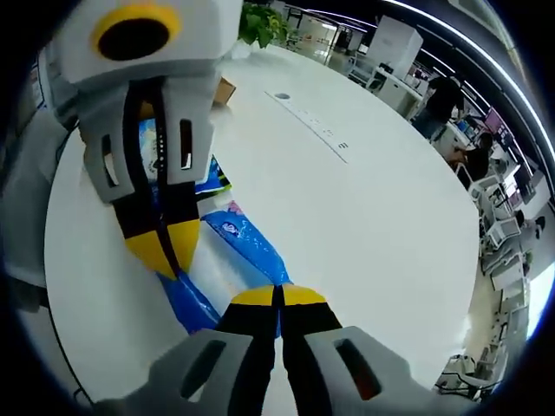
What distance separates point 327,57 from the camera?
384.9 cm

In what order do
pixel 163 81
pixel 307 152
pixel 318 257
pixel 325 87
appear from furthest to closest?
1. pixel 325 87
2. pixel 307 152
3. pixel 318 257
4. pixel 163 81

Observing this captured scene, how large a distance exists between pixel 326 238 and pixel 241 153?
17.0 centimetres

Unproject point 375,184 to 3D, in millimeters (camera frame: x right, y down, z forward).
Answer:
(171, -37, 290)

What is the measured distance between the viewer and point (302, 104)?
1.309ft

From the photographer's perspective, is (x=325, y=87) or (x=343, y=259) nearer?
(x=343, y=259)

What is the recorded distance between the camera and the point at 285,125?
328mm

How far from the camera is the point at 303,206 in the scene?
0.232 meters

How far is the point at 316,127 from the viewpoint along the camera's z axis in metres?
0.346

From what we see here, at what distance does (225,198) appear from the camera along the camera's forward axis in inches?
8.33

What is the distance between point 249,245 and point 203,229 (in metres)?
0.069

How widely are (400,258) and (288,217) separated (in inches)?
7.05

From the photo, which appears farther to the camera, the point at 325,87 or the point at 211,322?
the point at 325,87

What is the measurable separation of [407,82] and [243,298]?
5673 millimetres

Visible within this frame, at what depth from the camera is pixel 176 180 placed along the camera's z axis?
8.5cm

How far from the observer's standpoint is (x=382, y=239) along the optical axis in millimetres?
229

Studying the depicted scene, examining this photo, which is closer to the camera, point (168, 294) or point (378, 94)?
point (168, 294)

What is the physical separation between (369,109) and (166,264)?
2.235 feet

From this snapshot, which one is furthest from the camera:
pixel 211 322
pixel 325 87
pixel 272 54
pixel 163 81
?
pixel 272 54

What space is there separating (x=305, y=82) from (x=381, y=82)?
9.273ft

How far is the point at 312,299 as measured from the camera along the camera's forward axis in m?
0.083

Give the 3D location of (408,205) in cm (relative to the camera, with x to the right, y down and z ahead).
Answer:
(24.6, 0.2, 28.3)

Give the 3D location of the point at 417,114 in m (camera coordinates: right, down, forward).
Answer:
(1.869, -1.209, 1.692)
